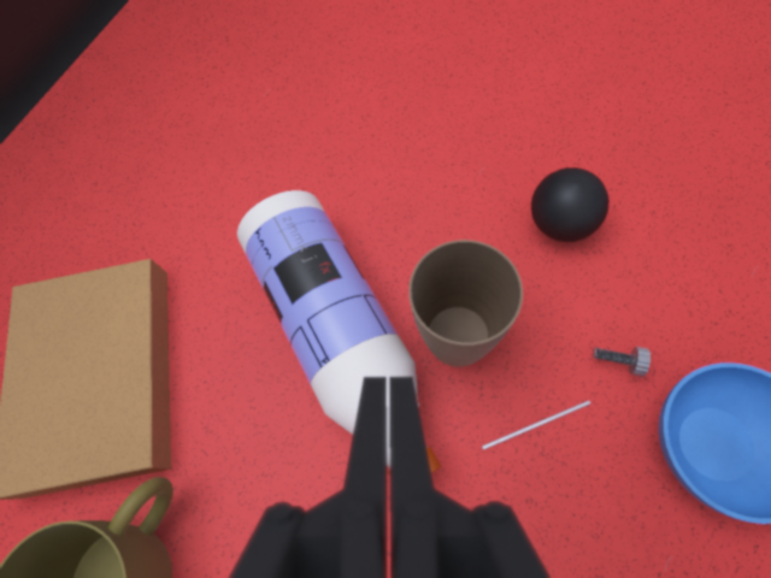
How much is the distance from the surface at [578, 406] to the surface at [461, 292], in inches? 4.3
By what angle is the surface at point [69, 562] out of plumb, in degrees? 11
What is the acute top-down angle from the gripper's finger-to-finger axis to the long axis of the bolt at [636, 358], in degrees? 14
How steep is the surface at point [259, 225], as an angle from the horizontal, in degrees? 24
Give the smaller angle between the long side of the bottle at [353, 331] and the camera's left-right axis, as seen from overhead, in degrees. 61
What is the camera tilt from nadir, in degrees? 22
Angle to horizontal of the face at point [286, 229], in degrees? 3
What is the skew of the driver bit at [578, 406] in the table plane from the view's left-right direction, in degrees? 22
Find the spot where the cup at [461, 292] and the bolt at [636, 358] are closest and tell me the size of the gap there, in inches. 2.6
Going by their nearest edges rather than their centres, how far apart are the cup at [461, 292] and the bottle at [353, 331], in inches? 0.5
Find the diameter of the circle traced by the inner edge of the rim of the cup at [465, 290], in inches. 2.4
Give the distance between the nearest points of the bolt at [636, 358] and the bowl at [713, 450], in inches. 0.7
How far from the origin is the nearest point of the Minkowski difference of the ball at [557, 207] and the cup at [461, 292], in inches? 2.7
